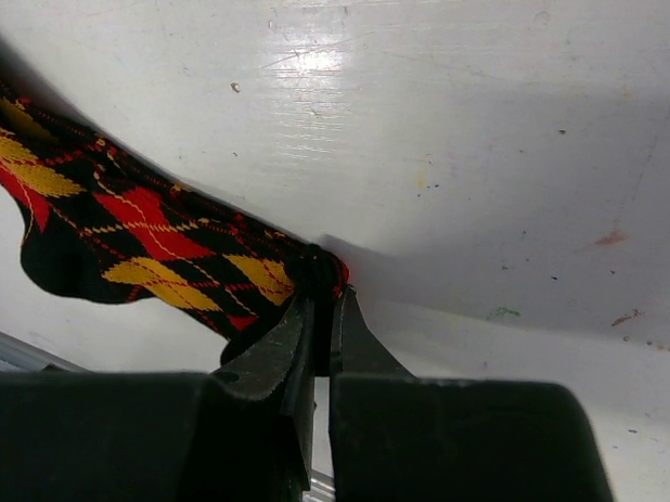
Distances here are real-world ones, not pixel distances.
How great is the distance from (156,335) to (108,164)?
0.142 metres

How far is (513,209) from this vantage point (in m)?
0.105

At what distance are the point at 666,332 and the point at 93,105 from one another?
188 millimetres

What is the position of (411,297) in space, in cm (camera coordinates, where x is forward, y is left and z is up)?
(14.3, -2.6, -1.6)

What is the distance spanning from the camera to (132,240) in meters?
0.177

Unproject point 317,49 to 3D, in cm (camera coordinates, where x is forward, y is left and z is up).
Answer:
(9.9, 0.4, 4.7)

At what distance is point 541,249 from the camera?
0.358 ft

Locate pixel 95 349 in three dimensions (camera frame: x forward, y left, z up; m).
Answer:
(0.349, 0.194, -0.080)

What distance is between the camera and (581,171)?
9.2cm

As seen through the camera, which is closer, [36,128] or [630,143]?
[630,143]

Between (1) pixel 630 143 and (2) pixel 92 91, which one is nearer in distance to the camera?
(1) pixel 630 143

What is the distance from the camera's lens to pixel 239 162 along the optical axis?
0.135m

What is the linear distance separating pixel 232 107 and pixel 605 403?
15.0 centimetres

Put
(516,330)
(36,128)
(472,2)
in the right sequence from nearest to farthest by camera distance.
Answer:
1. (472,2)
2. (516,330)
3. (36,128)

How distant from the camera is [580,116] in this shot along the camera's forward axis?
3.33 inches

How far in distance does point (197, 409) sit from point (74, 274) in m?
0.210

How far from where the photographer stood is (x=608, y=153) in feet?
0.285

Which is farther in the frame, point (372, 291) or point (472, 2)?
point (372, 291)

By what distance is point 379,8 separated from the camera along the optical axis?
8.7cm

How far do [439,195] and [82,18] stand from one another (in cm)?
11.4

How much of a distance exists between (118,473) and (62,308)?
0.338 metres

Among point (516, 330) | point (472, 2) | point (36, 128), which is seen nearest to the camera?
point (472, 2)

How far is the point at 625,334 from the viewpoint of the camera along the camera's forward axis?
115 mm
